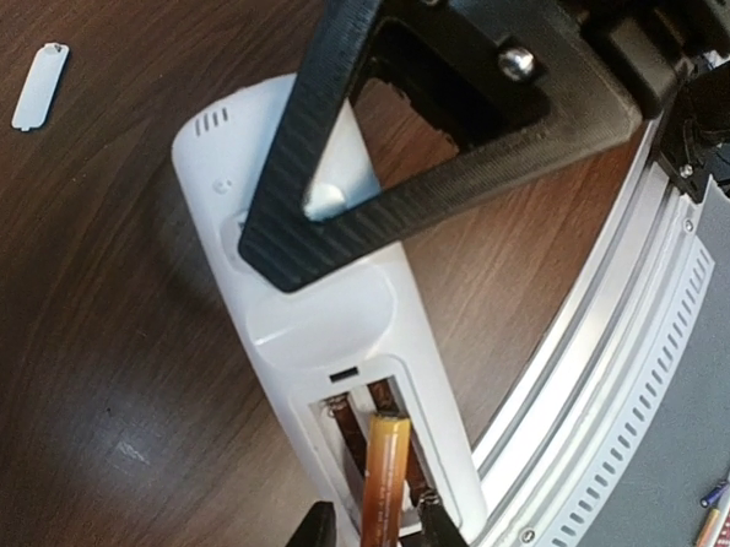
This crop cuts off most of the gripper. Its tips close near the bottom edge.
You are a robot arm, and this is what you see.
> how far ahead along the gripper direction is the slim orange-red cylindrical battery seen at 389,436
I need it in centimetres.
1.1 centimetres.
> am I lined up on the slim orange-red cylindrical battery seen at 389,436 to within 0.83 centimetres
No.
